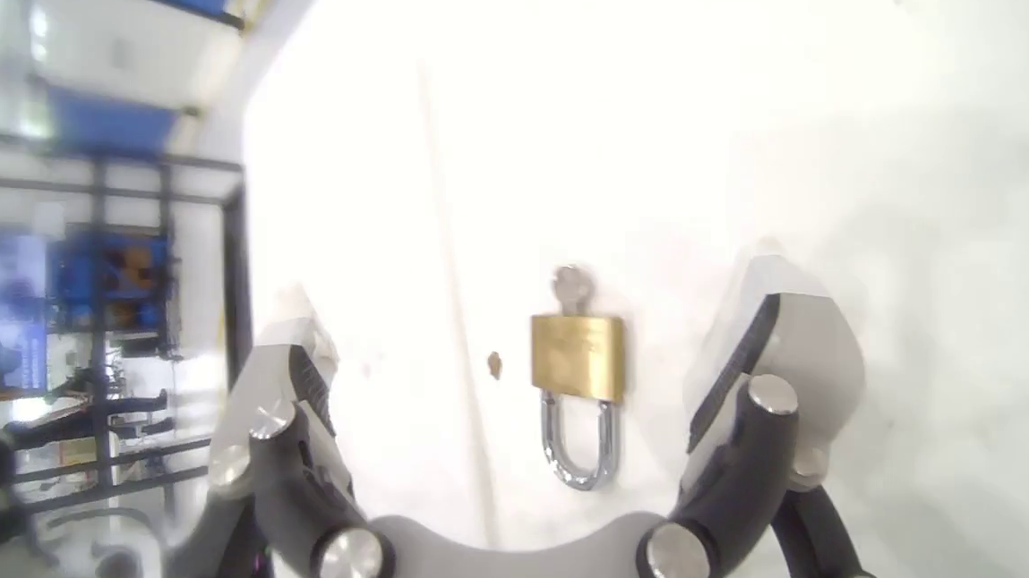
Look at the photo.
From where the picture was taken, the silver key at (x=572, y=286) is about 19.3 centimetres away.
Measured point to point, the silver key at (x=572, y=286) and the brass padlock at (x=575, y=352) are 3.0 centimetres apart.
